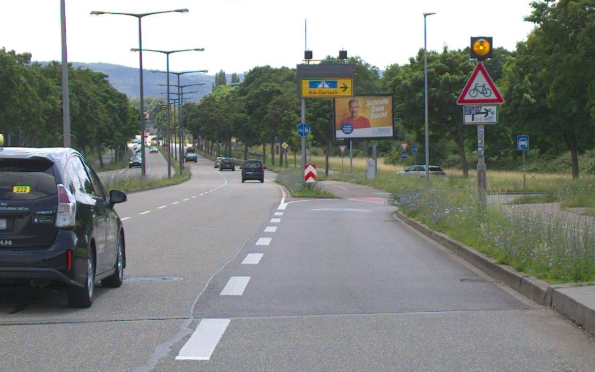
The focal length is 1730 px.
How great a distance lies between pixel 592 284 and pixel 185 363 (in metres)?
6.30

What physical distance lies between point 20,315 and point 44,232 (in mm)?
885

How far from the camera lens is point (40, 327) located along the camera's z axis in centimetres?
1468

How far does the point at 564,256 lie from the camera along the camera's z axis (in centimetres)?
1866

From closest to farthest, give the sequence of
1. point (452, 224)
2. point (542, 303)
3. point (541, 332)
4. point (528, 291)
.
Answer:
point (541, 332) → point (542, 303) → point (528, 291) → point (452, 224)

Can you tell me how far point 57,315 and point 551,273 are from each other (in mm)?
6317

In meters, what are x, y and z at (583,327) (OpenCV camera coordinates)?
(2.52, 1.24, 15.31)

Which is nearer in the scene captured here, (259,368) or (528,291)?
(259,368)

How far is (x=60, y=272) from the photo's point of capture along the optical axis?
601 inches

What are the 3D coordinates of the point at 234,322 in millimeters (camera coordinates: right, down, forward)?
(-560, 1199, 15361)

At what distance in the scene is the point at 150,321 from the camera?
15.3m

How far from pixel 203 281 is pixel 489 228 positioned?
8.95 m

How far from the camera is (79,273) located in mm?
15406

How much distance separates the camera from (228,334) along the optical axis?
14.4 metres

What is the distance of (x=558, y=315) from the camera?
54.1 feet

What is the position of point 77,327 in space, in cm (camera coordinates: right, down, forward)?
(-188, 120, 1477)

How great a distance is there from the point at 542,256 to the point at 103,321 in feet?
24.0

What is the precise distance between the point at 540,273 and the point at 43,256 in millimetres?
6840

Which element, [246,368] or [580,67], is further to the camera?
[580,67]

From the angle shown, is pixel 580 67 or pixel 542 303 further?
pixel 580 67

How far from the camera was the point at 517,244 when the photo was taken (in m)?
22.4

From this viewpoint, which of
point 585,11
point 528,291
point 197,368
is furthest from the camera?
point 585,11

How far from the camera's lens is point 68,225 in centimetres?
1546
